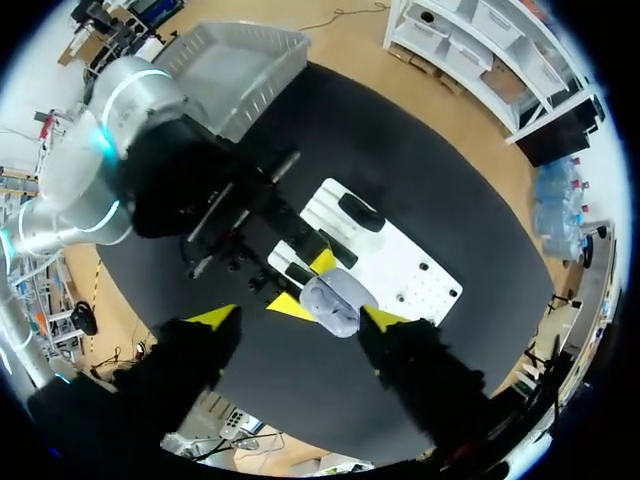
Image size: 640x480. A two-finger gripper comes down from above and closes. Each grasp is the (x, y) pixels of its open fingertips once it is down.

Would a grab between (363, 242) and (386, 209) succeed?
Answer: Yes

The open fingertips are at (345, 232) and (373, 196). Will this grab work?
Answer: Yes

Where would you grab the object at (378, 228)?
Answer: [[349, 228], [368, 200]]

